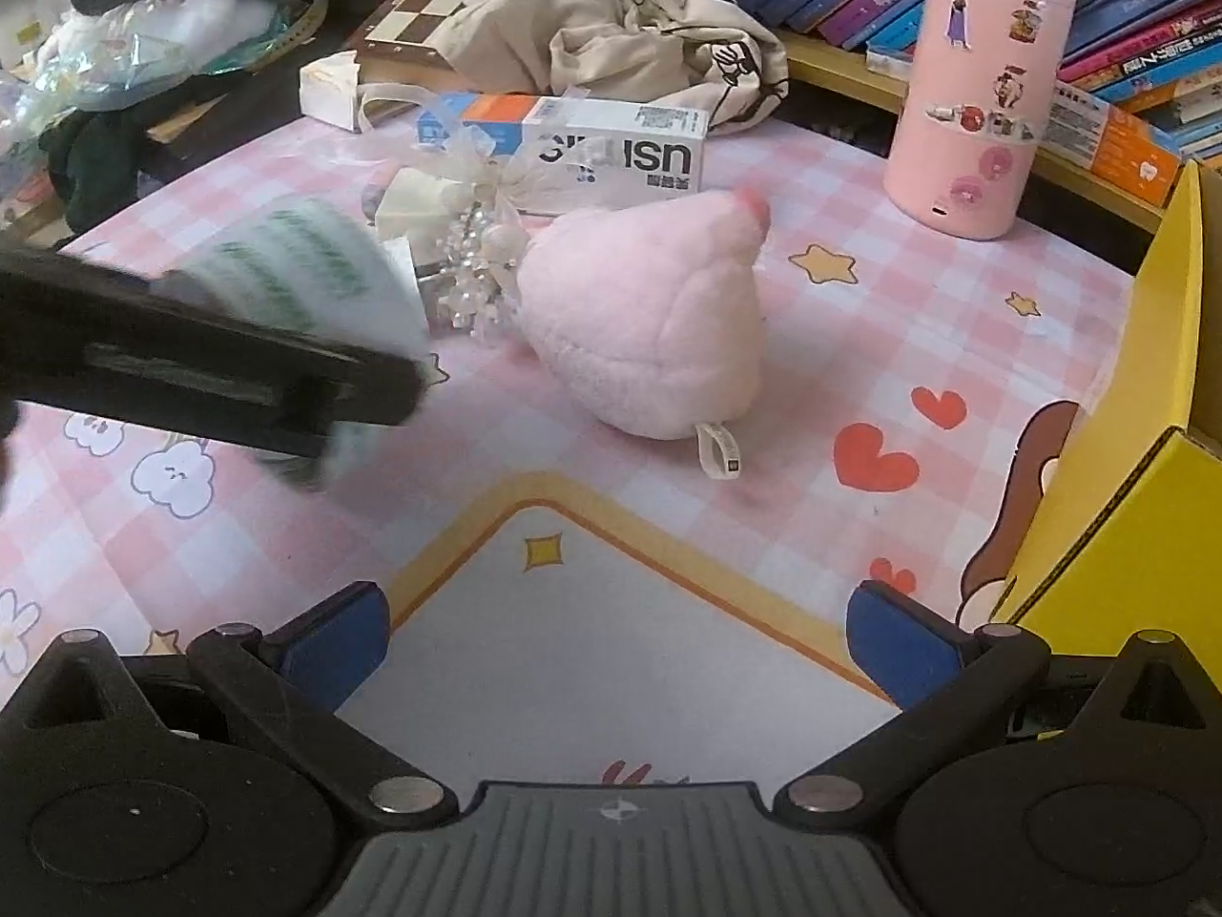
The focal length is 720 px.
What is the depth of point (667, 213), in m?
0.22
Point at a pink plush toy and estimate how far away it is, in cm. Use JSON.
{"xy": [649, 327], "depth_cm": 20.9}
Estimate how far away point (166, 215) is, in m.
0.38
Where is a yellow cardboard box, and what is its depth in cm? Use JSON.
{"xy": [1211, 547], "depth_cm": 10.1}
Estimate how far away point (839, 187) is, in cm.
39.8
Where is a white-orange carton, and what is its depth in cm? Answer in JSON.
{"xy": [582, 151], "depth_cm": 33.1}
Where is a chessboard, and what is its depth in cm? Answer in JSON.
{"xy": [420, 8], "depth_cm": 45.8}
